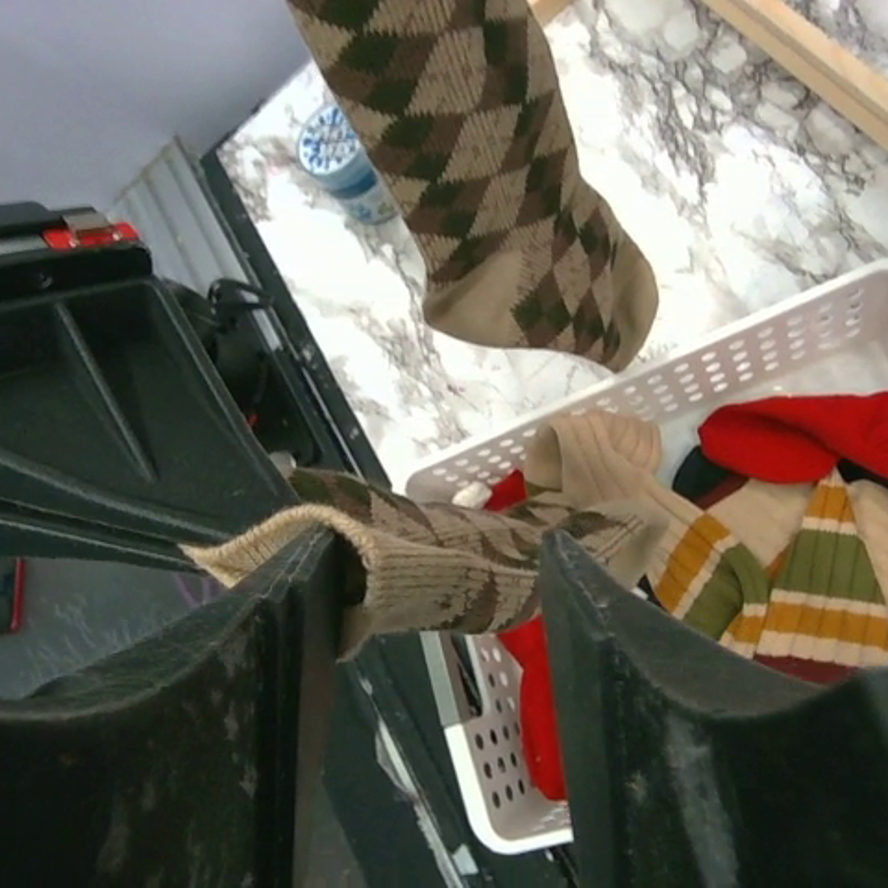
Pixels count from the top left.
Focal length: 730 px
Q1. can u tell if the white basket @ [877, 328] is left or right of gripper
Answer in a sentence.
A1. Relative to my fingers, the white basket is on my right.

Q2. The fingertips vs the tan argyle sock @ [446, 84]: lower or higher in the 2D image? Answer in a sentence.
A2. In the 2D image, the fingertips appear lower than the tan argyle sock @ [446, 84].

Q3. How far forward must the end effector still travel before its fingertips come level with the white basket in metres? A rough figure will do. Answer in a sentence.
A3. In the pointing direction, the distance still to close between the jaws and the white basket is 0.22 metres.

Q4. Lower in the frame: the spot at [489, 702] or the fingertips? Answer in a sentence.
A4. In the frame, the spot at [489, 702] appears lower than the fingertips.

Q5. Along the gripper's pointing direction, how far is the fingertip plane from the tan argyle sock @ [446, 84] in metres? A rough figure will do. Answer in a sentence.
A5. The tan argyle sock @ [446, 84] lies ahead of the gripper tips, along the gripper axis, by 0.13 metres.

